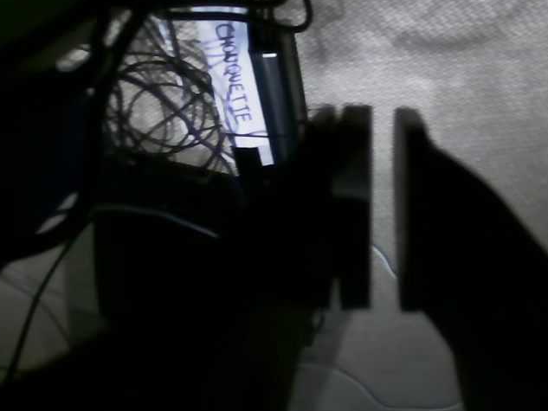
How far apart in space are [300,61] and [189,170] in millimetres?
238

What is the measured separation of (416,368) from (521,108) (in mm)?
611

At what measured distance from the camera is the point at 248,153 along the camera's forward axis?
712 mm

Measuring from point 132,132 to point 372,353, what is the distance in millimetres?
635

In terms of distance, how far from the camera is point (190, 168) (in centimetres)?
75.9

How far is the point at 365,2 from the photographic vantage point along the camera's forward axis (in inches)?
24.12

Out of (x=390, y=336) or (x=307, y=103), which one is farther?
(x=390, y=336)

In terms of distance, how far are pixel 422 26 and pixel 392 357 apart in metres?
0.685

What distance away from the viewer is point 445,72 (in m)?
0.643

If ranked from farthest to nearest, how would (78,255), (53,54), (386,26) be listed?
(78,255), (386,26), (53,54)

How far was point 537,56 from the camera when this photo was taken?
23.72 inches

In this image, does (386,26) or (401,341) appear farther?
(401,341)

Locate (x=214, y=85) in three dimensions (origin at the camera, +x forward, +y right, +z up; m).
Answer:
(0.662, -0.077, 0.164)

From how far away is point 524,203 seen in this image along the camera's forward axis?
74.4 cm

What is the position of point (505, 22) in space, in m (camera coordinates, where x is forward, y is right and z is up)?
(0.586, 0.314, 0.251)

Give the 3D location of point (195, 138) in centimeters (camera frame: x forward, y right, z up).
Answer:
(72.4, -10.9, 9.8)

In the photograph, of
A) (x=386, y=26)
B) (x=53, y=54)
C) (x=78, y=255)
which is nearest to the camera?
(x=53, y=54)

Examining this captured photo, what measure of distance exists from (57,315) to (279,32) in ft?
2.291

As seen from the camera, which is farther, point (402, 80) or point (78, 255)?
point (78, 255)

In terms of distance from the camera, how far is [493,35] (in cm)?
59.8

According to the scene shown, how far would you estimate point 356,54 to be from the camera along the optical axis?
65.7cm

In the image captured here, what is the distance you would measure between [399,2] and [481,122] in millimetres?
223

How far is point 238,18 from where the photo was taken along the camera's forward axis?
1.968 ft
